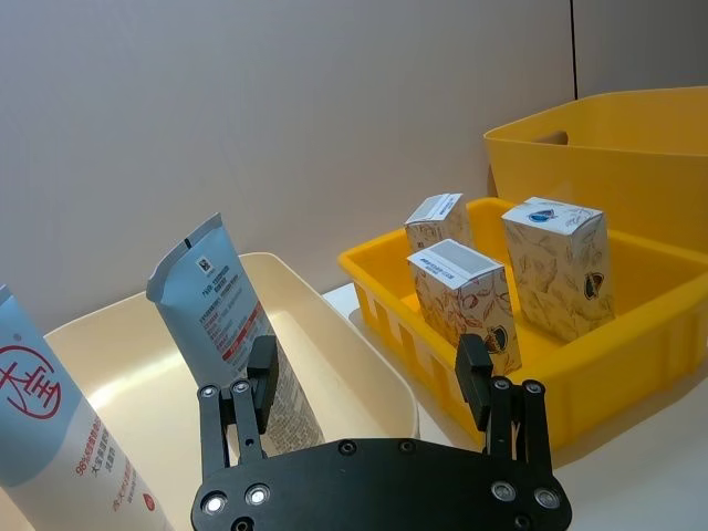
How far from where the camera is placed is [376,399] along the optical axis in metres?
0.289

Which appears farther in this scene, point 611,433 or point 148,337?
point 148,337

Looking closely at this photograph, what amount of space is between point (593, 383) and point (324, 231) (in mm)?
325

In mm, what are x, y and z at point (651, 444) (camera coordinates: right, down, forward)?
(169, 100, 244)

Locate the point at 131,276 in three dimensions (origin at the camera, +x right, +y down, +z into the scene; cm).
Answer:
(-22.5, 0.9, 44.0)

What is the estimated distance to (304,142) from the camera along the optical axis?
458mm

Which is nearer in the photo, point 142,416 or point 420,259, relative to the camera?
point 420,259

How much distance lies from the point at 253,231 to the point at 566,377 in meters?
0.344

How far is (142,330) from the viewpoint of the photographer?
443 mm

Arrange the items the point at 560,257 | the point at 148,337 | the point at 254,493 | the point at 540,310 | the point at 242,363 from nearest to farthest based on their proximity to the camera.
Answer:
the point at 254,493 → the point at 242,363 → the point at 560,257 → the point at 540,310 → the point at 148,337

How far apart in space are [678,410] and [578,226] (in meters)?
0.124

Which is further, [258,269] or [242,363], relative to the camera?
[258,269]

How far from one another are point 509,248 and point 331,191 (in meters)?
0.222

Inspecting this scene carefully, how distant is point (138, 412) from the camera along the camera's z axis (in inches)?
15.57

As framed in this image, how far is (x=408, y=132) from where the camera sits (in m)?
0.497

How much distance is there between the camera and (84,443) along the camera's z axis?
0.210m

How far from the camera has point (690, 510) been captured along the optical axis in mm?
211

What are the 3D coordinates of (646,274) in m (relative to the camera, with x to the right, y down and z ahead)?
(0.205, 0.005, 0.301)

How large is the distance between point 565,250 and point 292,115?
0.296m

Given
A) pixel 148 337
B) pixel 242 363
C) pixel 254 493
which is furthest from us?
pixel 148 337

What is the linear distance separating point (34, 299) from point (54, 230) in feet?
0.235

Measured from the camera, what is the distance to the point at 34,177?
0.383m

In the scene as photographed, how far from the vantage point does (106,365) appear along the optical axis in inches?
17.12
